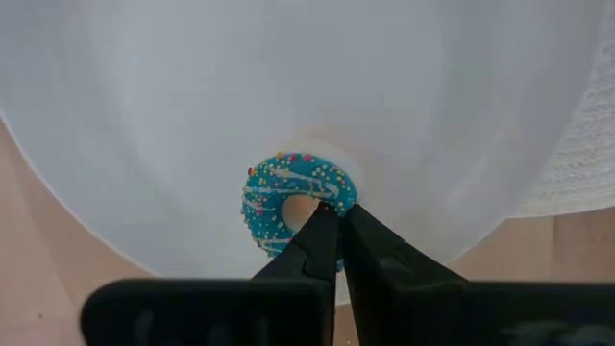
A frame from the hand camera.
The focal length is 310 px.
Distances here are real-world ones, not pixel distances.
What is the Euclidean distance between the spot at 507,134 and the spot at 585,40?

49 mm.

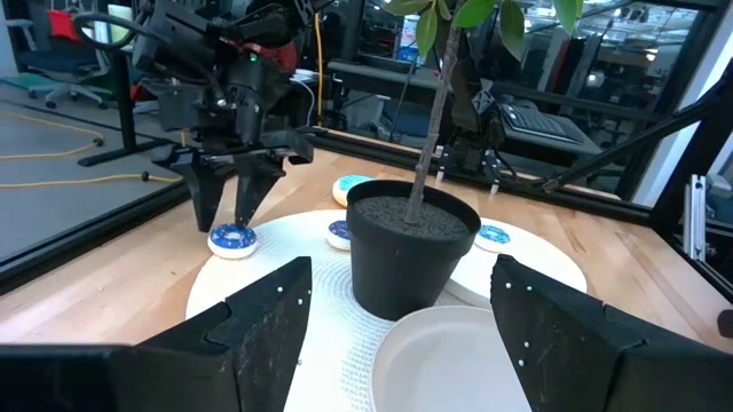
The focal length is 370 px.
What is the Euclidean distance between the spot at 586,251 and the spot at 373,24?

931 mm.

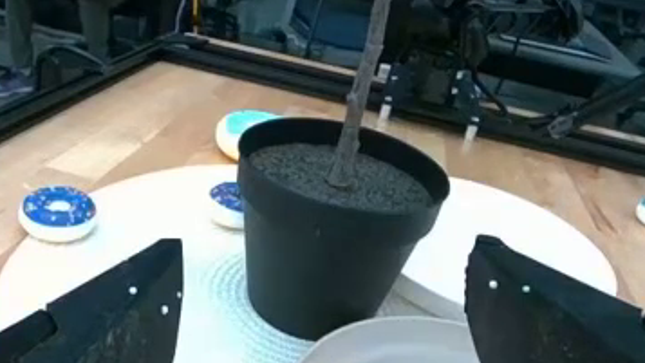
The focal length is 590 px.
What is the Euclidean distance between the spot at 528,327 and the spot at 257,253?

254 mm.

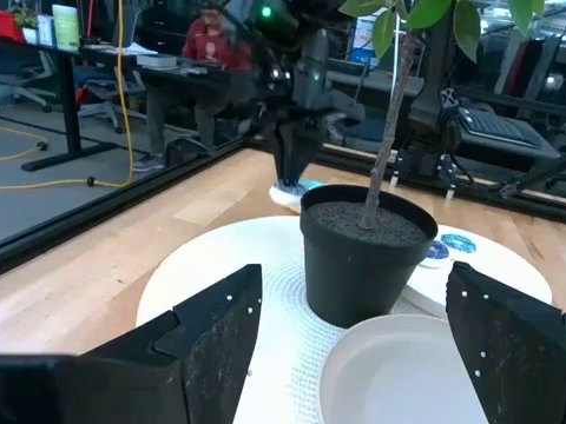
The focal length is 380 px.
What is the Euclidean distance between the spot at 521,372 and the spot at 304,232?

250 mm.

